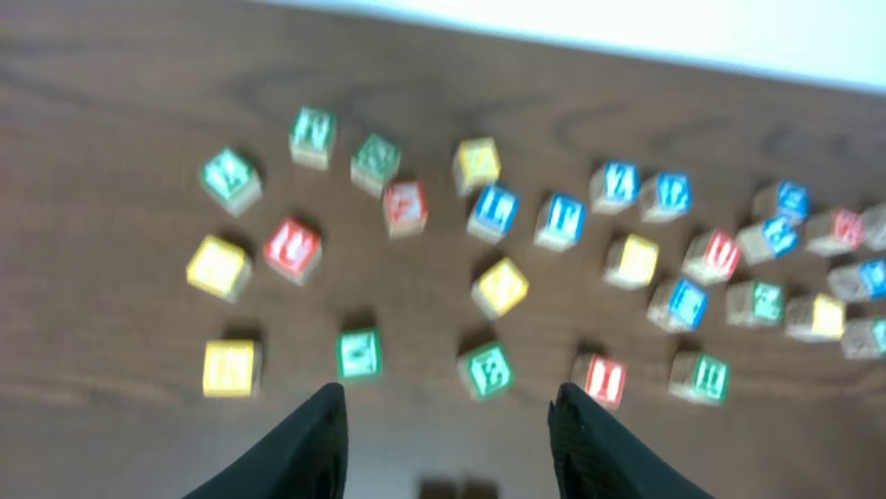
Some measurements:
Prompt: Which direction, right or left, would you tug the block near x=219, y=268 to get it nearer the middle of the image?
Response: right

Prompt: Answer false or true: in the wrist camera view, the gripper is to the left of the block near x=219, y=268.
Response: false

